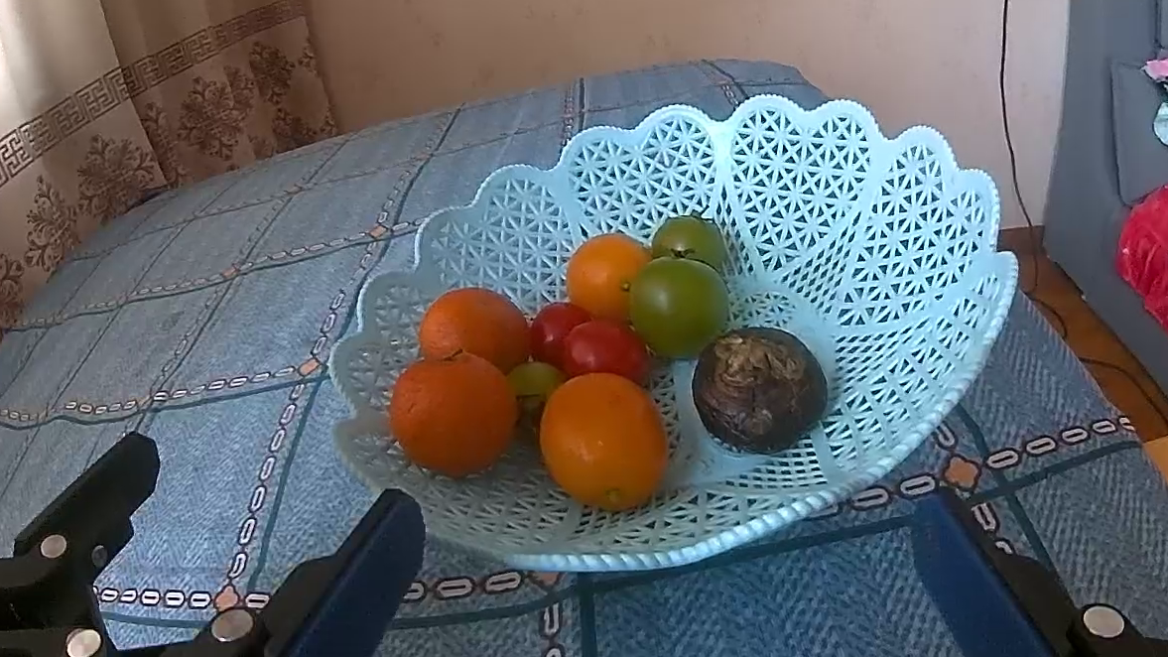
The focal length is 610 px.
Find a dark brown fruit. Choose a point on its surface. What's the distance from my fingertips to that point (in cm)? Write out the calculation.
Where the fingertips would meet: at (665, 495), depth ≈ 12.9 cm
Dark brown fruit: at (758, 388), depth ≈ 17.2 cm
Ahead = object depth − fingertip depth = 17.2 − 12.9 = 4.3 cm
Right of the fingertips ≈ 2.7 cm
Down from the fingertips ≈ -1.9 cm
Distance = √(ahead² + right² + down²) = √(4.3² + 2.7² + (-1.9)²) = 5.4 cm
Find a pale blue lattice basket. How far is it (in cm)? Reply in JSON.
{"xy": [846, 229], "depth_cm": 22.7}
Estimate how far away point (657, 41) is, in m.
1.14
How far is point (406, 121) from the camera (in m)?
0.57
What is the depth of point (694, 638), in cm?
13.9
